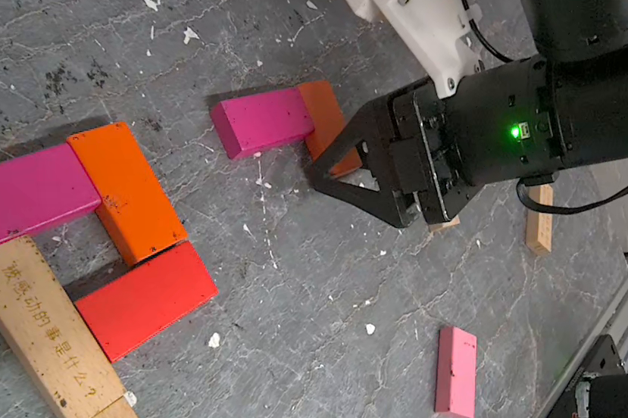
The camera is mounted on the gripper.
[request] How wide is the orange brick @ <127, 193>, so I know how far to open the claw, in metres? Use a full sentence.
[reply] The width across the orange brick @ <127, 193> works out to 0.027 m.
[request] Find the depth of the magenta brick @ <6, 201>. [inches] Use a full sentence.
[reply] The camera sees the magenta brick @ <6, 201> at a depth of 8.0 in.
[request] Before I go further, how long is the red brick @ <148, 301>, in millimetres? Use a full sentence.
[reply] Taking its longest dimension, the red brick @ <148, 301> measures about 57 mm.
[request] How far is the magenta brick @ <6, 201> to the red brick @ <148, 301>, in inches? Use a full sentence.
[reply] The vector from the magenta brick @ <6, 201> to the red brick @ <148, 301> has a length of 2.6 in.
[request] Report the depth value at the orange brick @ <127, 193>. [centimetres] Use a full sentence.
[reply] The orange brick @ <127, 193> has a depth from the camera of 23.6 cm.
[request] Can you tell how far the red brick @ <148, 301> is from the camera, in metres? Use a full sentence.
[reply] In this image, the depth of the red brick @ <148, 301> is roughly 0.231 m.
